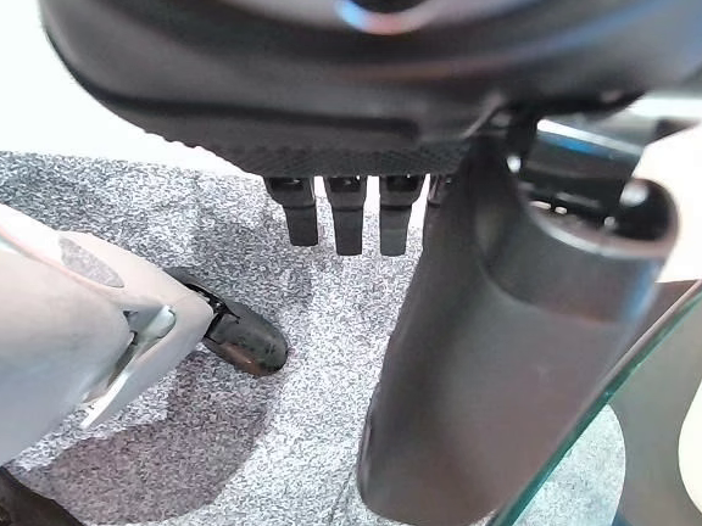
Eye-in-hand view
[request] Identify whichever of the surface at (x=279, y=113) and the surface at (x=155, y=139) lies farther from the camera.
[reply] the surface at (x=155, y=139)
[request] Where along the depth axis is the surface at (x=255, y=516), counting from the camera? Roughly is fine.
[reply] 465 mm
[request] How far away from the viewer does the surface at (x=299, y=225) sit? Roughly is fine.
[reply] 143 mm
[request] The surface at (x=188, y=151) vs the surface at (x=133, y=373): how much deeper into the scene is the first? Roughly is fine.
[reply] 294 mm
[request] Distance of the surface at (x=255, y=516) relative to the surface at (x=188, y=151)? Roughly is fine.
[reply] 477 mm
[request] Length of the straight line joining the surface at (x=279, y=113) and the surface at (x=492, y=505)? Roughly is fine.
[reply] 104 mm
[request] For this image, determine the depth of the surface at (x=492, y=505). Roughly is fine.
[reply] 93 mm
